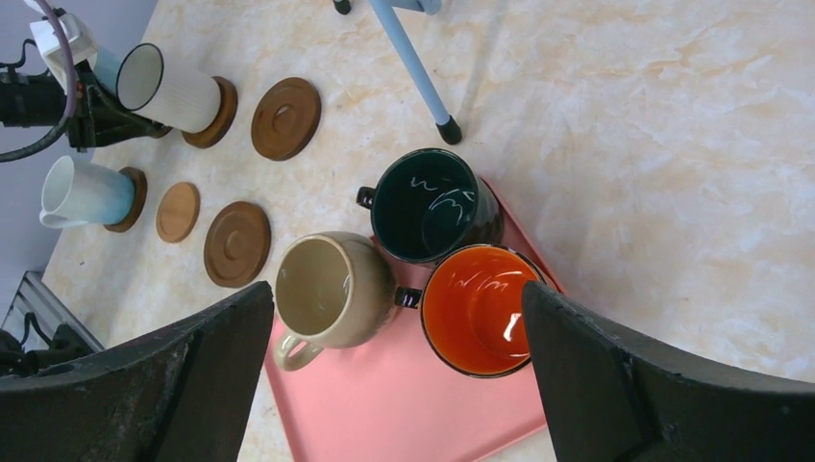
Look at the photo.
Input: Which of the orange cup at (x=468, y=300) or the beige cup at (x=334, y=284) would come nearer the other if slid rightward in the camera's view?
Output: the beige cup
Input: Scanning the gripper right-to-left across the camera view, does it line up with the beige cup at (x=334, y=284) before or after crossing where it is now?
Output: after
